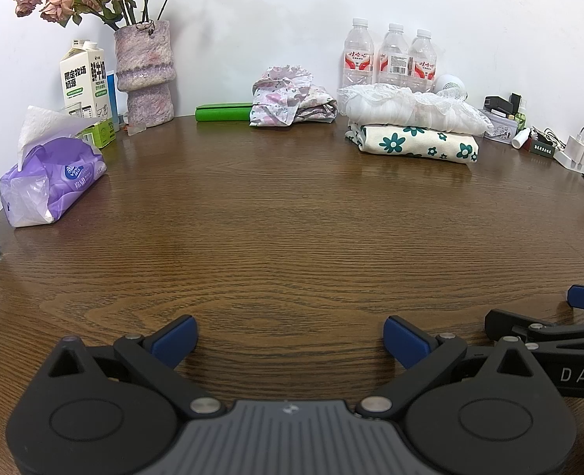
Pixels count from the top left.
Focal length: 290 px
How far back from the lens is point x=513, y=141, in cm? Tell me briefly.
Roughly 54.1 cm.
Tell me the depth offset from point x=368, y=354 to point x=399, y=162. (Unit: cm) Tell me briefly.
Around 22.5 cm, I think.
farther from camera: point x=329, y=375 than point x=275, y=65? Reply YES or NO.
NO
What's the camera's distance to point x=380, y=104, in cm? Answer in a sentence.
Point x=380, y=104 sits about 34.6 cm away.
depth from camera for point x=464, y=125
(Unit: cm) Tell me briefly.
34.6 cm.
Point x=329, y=375 and point x=399, y=162: distance, in cm? Tell me briefly.
~31.6 cm
Can you estimate how far point x=380, y=104 is from point x=368, y=354, in cm? Tell me briefly.
Roughly 32.1 cm.
